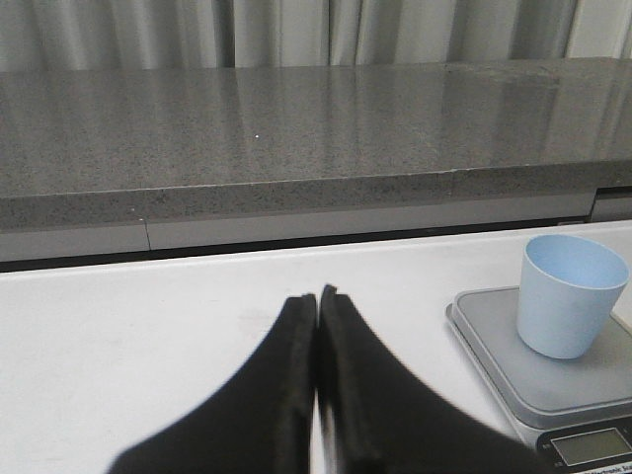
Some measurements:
Q1. Give me the depth of the spot at [589, 34].
A1. 119.0 cm

Q2. Estimate depth: the spot at [306, 36].
A2. 108.5 cm

Q3. Estimate how far from the lens the spot at [24, 402] is.
A3. 40.4 cm

Q4. Would you say the spot at [361, 210] or the spot at [57, 19] is farther from the camera?
A4. The spot at [57, 19]

Q5. From the camera, how far is the spot at [131, 218]?
A5. 55.7 cm

Q6. What's the straight distance from the spot at [589, 34] over to the spot at [171, 380]?
A6. 124.6 cm

Q7. Measure how far the spot at [57, 19] and the spot at [24, 402] are from each other.
A7. 85.8 cm

